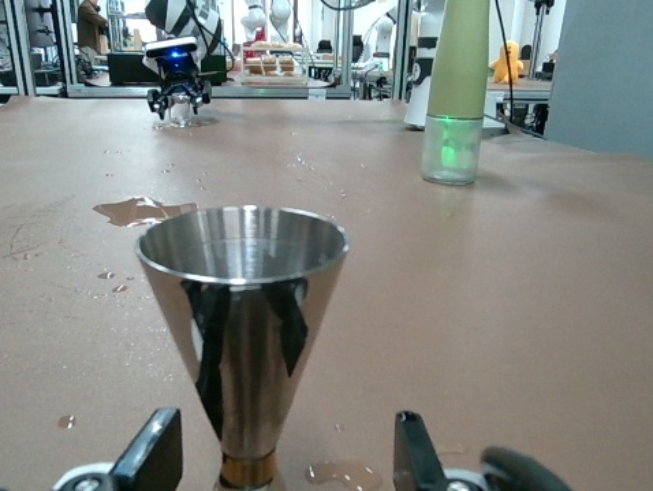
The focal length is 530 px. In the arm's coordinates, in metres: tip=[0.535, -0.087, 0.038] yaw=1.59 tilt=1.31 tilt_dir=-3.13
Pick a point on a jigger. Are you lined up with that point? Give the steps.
Jigger: at (258, 302)
Spot straight below the gripper: (286, 450)
Gap right in the picture: about -0.002 m
Gap up in the picture: about -0.039 m, after correcting for the viewing angle (in raw pixels, the point is above the landing spot)
Picture right, in the arm's axes = (cos(yaw), sin(yaw)) = (cos(1.59), sin(1.59)) = (-0.019, 1.000)
Picture up, in the arm's axes = (-sin(yaw), cos(yaw)) = (-1.000, -0.019)
Move = gap right * picture right + gap up * picture up = -0.002 * (-0.019, 1.000) + (-0.039) * (-1.000, -0.019) = (0.039, -0.001) m
New position = tip + move = (0.535, -0.087) + (0.039, -0.001) = (0.574, -0.088) m
Length of the move = sqrt(0.039^2 + (-0.001)^2) = 0.039 m
Lined up (within 0.02 m)? 0.039 >= 0.02, so no
